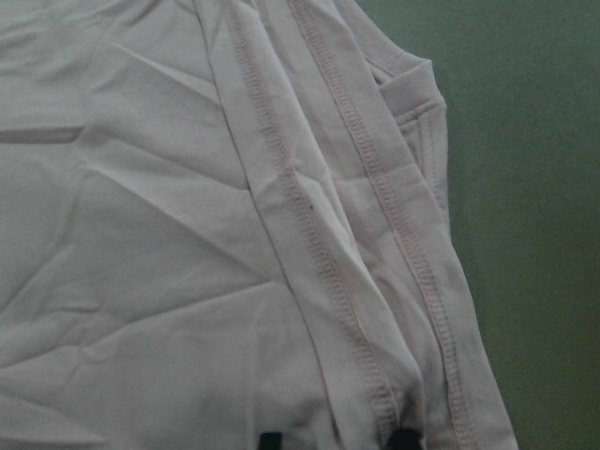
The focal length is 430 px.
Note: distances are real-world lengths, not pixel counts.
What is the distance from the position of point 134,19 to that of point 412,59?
0.443ft

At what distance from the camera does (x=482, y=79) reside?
19.5 centimetres

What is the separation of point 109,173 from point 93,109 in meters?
0.03

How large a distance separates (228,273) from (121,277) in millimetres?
43

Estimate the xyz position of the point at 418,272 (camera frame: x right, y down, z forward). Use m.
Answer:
(0.046, 0.019, 0.169)

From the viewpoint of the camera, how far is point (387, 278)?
0.552ft

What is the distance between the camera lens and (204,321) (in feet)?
0.54

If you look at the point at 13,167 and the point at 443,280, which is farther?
the point at 13,167

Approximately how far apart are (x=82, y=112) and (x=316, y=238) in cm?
12.1

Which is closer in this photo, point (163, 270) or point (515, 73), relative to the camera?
point (163, 270)

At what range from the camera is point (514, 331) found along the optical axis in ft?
0.53

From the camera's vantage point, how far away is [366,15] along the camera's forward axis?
0.21 meters

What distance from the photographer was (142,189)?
0.18 m

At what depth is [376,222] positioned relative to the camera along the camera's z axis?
17.5 centimetres

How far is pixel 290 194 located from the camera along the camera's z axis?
180 mm

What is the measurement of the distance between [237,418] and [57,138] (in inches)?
5.59

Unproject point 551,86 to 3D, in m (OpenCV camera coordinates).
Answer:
(0.112, -0.061, 0.193)

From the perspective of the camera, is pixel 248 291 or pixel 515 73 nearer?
pixel 248 291

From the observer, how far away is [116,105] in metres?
0.20

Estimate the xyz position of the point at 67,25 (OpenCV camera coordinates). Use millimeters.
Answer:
(-114, -97, 211)

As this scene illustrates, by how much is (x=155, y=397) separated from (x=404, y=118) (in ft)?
0.49
